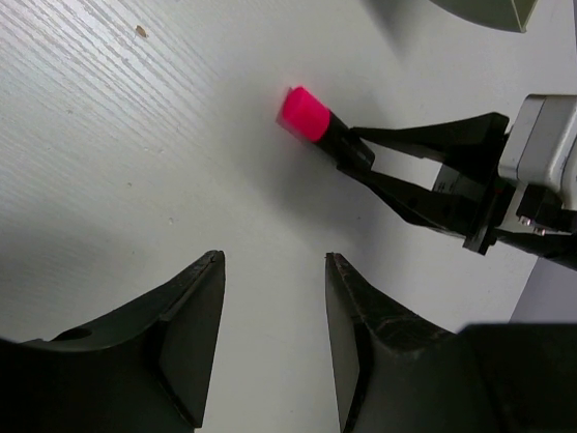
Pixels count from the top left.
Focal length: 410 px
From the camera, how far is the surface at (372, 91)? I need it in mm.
338 mm
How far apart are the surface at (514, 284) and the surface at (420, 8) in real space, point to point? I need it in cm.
60.4 cm
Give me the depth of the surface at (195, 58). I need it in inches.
9.0 in
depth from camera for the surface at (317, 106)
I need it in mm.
280 mm
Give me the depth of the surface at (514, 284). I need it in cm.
76.4 cm
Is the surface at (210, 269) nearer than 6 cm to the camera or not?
No
